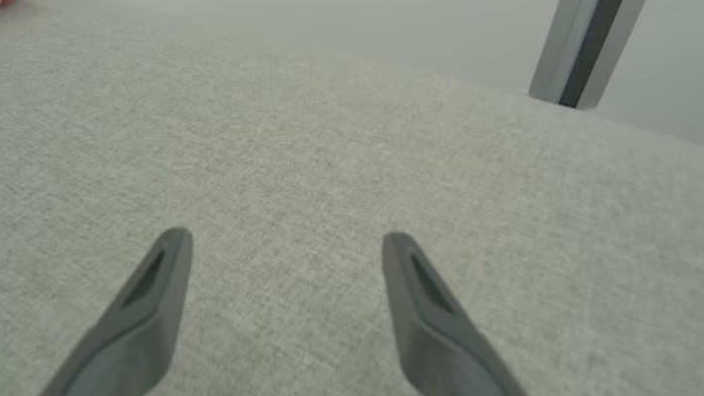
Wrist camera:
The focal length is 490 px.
Please report how much more distance separates the camera from the surface at 361,133 than from the surface at 323,338.
1) 5 cm
2) 9 cm
Answer: 2)
Please report how much more distance separates the camera from the surface at 439,241 than from the surface at 160,271.
1) 4 cm
2) 7 cm
Answer: 2)
Please report how much more distance separates the camera from the surface at 623,233 than from the surface at 562,388.
1) 6 cm
2) 19 cm
3) 10 cm
4) 3 cm
Answer: 1)
So how far away from us is the surface at 475,162 in this picture?
1) 12 cm
2) 21 cm
3) 36 cm
Answer: 2)
